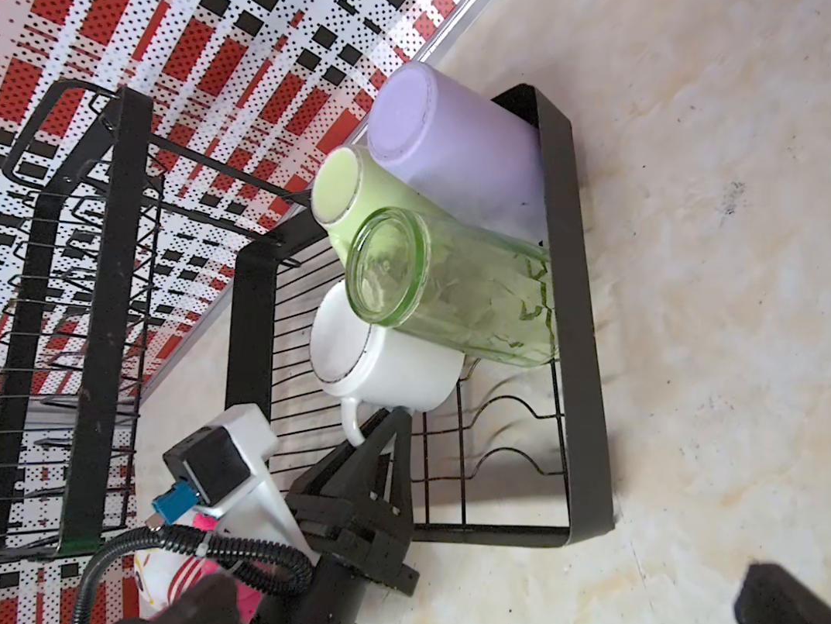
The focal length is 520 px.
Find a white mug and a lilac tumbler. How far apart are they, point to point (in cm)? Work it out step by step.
White mug: pixel (380, 366), depth ~ 35.2 cm
Lilac tumbler: pixel (447, 139), depth ~ 30.5 cm
Difference in the image plane ~ 13.6 cm
Depth difference = 35.2 - 30.5 = 4.7 cm
Total distance = sqrt(difference in the image plane**2 + depth difference**2) = sqrt(13.6**2 + 4.7**2) = 14.4 cm
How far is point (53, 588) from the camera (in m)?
0.749
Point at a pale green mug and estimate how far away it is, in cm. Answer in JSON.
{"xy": [354, 187], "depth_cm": 37.0}
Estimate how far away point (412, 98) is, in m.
0.304
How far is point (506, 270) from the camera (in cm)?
32.4
